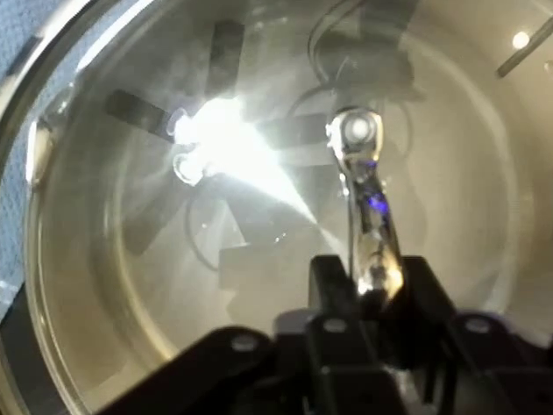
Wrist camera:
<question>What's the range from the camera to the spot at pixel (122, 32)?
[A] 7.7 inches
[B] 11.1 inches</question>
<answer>[A] 7.7 inches</answer>
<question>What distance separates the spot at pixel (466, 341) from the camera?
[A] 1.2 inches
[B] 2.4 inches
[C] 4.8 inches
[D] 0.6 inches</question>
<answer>[C] 4.8 inches</answer>
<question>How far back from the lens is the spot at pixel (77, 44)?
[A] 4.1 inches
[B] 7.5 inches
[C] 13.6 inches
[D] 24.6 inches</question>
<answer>[B] 7.5 inches</answer>
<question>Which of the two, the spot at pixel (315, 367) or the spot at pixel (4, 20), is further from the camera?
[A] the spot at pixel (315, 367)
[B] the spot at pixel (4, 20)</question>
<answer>[B] the spot at pixel (4, 20)</answer>
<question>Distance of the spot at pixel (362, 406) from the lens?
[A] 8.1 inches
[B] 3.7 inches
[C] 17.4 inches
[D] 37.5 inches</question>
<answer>[B] 3.7 inches</answer>
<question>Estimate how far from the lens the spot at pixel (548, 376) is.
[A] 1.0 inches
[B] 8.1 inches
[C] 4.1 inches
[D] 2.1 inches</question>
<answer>[C] 4.1 inches</answer>
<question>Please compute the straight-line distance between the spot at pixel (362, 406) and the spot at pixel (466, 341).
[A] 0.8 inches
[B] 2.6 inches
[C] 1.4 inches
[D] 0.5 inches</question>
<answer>[C] 1.4 inches</answer>
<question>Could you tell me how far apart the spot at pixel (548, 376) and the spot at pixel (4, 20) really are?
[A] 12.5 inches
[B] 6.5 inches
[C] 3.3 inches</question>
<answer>[A] 12.5 inches</answer>
